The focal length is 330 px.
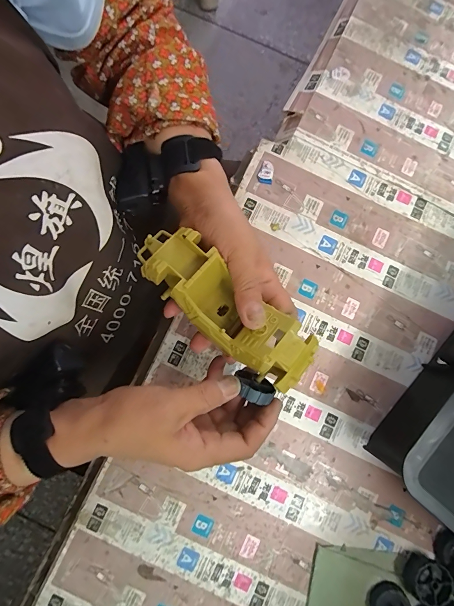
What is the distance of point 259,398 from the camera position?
0.275 m

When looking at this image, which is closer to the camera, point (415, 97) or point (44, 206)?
point (44, 206)

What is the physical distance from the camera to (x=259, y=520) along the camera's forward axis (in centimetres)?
35.1

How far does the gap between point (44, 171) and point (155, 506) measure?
33.4 cm

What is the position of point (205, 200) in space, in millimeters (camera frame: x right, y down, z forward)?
(-19, -89, 285)

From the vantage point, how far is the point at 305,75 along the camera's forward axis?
0.450 metres

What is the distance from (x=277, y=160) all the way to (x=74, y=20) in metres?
0.242

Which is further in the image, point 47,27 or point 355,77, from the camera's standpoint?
point 355,77

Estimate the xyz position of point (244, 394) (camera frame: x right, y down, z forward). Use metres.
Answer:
(0.015, 0.078, 0.277)

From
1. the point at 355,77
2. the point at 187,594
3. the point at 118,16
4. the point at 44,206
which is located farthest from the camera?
the point at 355,77

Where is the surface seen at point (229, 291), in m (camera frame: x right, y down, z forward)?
(0.002, -0.010, 0.300)

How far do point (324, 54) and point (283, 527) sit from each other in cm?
59.6

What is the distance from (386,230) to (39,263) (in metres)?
0.377

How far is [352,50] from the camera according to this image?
0.443 m

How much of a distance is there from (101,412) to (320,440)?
244 millimetres

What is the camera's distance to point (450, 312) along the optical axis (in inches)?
15.55

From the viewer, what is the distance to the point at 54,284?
266mm

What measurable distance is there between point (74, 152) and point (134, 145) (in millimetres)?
105

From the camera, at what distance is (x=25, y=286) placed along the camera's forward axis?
0.794 feet

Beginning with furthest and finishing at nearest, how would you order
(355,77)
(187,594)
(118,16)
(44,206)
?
(355,77)
(187,594)
(118,16)
(44,206)

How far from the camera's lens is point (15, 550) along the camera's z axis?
2.887 ft

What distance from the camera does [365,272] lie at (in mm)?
394

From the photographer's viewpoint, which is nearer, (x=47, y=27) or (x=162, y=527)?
(x=47, y=27)
